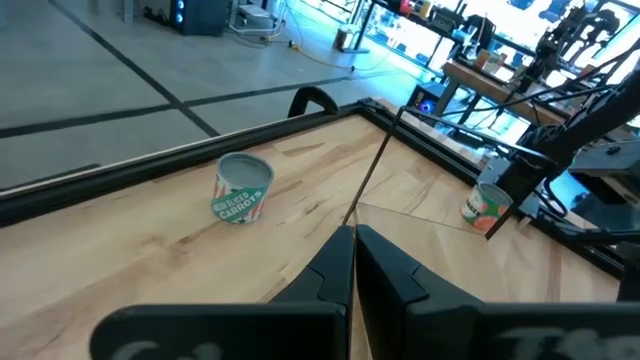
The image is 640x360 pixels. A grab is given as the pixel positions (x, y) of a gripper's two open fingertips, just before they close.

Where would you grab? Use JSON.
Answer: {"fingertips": [[203, 182], [275, 199]]}

